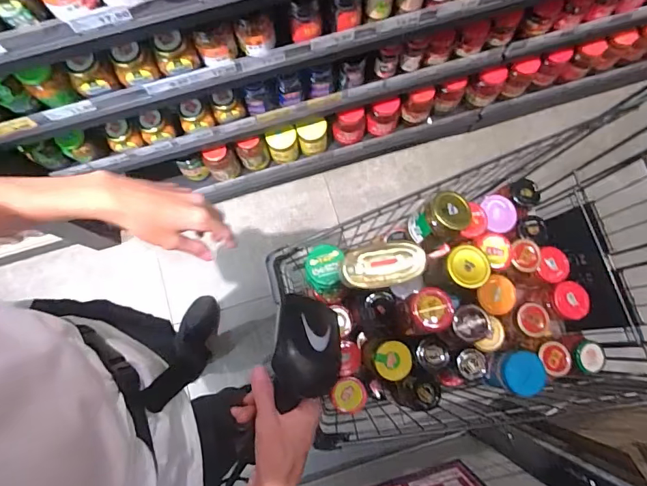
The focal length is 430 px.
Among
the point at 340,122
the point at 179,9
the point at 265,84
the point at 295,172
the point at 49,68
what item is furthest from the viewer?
the point at 295,172

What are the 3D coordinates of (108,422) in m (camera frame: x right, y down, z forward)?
(-0.173, 0.145, 0.347)

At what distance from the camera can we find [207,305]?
4.459 ft

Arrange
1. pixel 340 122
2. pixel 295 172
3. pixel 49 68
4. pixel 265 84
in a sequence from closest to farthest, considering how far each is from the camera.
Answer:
pixel 49 68 → pixel 265 84 → pixel 340 122 → pixel 295 172

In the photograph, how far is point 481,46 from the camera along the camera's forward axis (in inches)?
42.01

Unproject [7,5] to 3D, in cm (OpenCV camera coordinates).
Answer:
(-45.0, -33.9, 61.4)

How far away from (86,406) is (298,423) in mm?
178

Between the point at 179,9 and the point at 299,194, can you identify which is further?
the point at 299,194

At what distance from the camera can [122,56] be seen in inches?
31.09

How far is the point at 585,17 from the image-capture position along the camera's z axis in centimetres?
106.6

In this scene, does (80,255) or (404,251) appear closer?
(404,251)

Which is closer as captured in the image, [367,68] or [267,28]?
[267,28]

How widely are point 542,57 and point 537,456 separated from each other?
102.4 cm

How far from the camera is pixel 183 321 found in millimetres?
1343

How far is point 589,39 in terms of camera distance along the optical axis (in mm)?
1132

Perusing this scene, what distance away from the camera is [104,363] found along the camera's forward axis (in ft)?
1.347

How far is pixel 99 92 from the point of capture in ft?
2.763

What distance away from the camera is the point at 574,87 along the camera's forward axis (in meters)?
1.349

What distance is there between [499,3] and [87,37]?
2.566ft

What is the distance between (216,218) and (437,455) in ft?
2.587

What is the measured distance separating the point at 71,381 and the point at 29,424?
5.7 cm

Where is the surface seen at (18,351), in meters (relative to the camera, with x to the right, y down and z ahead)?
(-0.218, 0.078, 0.308)

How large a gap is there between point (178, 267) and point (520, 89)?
1222 millimetres
